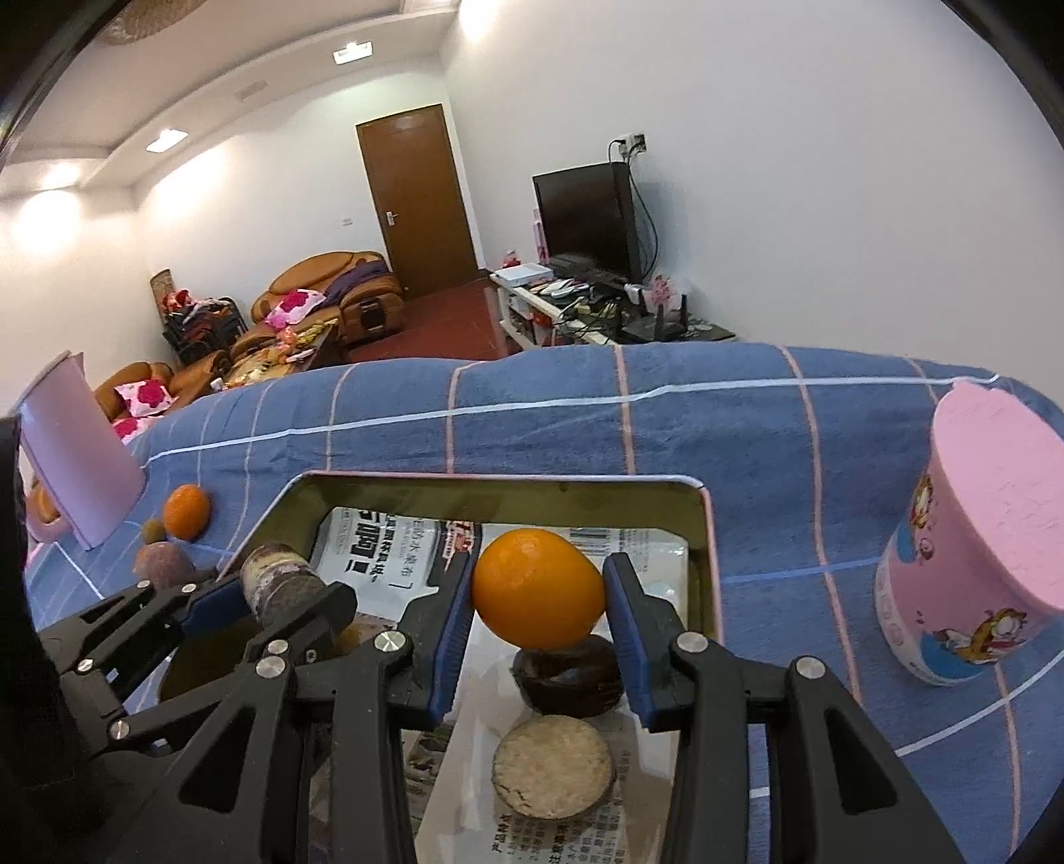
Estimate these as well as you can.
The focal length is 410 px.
[request] Edge to edge, how wide is the orange located at (537, 592)?
1: 1.5 in 2: 0.8 in
[reply] 1
